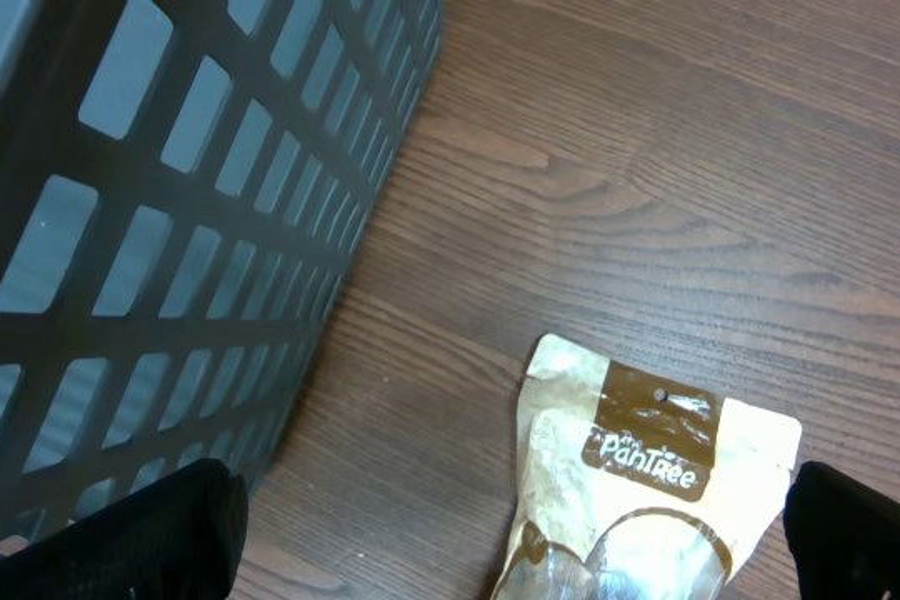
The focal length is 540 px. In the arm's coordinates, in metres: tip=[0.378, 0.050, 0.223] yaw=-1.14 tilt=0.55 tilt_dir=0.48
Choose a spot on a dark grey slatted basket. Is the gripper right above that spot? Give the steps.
Dark grey slatted basket: pixel (185, 125)
Spot straight below the gripper: (508, 395)
Gap right in the picture: about -0.072 m
Gap up in the picture: about 0.076 m
Picture right, in the arm's axes = (cos(yaw), sin(yaw)) = (cos(-1.14), sin(-1.14)) = (0.418, -0.909)
Picture up, in the arm's axes = (-sin(yaw), cos(yaw)) = (0.909, 0.418)
Move = gap right * picture right + gap up * picture up = -0.072 * (0.418, -0.909) + 0.076 * (0.909, 0.418) = (0.039, 0.097) m
New position = tip + move = (0.378, 0.050) + (0.039, 0.097) = (0.417, 0.147) m
Distance to move = sqrt(0.039^2 + 0.097^2) = 0.105 m
Lined up (within 0.02 m)? 0.105 >= 0.02, so no
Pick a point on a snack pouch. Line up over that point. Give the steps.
Snack pouch: pixel (655, 460)
Spot straight below the gripper: (508, 395)
Gap right in the picture: about 0.082 m
Gap up in the picture: about -0.033 m
Picture right, in the arm's axes = (cos(yaw), sin(yaw)) = (cos(-1.14), sin(-1.14)) = (0.418, -0.909)
Picture up, in the arm's axes = (-sin(yaw), cos(yaw)) = (0.909, 0.418)
Move = gap right * picture right + gap up * picture up = 0.082 * (0.418, -0.909) + (-0.033) * (0.909, 0.418) = (0.004, -0.088) m
New position = tip + move = (0.378, 0.050) + (0.004, -0.088) = (0.382, -0.038) m
Distance to move = sqrt(0.004^2 + (-0.088)^2) = 0.088 m
Lined up to begin with (within 0.02 m)? 0.088 >= 0.02, so no
